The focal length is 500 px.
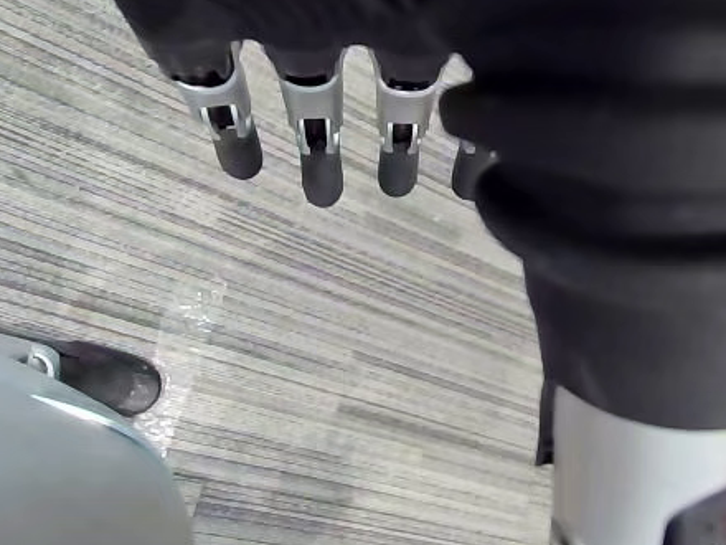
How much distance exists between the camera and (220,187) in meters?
0.584

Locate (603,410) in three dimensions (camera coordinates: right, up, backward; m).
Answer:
(0.034, -0.020, -0.070)

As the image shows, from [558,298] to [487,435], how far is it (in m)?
0.720

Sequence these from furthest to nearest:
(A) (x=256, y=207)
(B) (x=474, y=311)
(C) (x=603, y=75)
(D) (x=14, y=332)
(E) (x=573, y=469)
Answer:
(B) (x=474, y=311), (A) (x=256, y=207), (D) (x=14, y=332), (E) (x=573, y=469), (C) (x=603, y=75)

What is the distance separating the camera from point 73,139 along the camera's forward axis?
52.6 cm

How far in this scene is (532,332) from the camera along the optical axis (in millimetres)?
769

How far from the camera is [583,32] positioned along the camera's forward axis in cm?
4.8

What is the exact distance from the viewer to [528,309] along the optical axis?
76.6 centimetres

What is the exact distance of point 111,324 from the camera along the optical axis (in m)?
0.534

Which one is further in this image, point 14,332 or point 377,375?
point 377,375

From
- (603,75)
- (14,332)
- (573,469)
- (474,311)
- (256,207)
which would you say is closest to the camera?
(603,75)

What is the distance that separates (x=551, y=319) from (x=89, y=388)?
553 millimetres

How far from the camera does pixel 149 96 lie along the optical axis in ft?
1.822

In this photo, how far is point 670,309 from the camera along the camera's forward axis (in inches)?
2.33

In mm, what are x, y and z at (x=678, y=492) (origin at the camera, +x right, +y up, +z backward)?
(45, -31, -70)

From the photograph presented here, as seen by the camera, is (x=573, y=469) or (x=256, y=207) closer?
(x=573, y=469)

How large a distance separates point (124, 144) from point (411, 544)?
61.1 cm

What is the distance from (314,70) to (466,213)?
0.618 m

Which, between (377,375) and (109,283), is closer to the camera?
(109,283)

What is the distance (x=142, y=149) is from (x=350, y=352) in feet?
1.124

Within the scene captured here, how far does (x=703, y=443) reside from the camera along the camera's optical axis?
6.6 cm

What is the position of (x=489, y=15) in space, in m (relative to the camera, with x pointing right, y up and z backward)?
(0.014, 0.029, -0.054)

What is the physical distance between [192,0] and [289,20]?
15 mm
